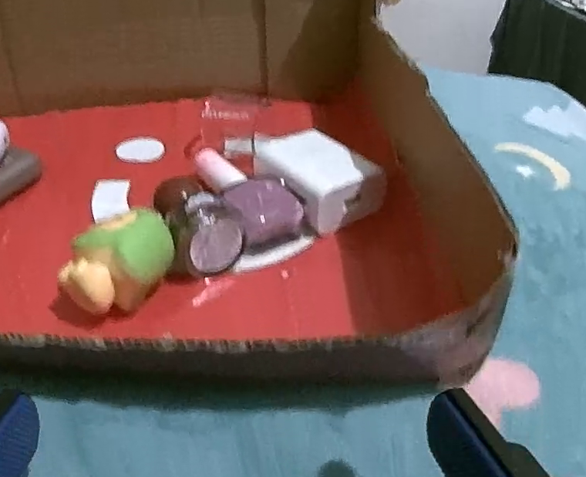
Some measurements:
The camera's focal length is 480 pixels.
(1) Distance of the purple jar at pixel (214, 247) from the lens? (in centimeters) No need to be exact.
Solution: 19 centimeters
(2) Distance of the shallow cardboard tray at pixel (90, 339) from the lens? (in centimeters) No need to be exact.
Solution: 12 centimeters
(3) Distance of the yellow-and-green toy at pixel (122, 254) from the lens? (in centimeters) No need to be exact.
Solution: 17 centimeters
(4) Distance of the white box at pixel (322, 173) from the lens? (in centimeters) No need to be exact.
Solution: 23 centimeters
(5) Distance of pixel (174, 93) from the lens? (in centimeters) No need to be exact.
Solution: 35 centimeters
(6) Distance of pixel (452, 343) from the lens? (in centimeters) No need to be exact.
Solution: 13 centimeters
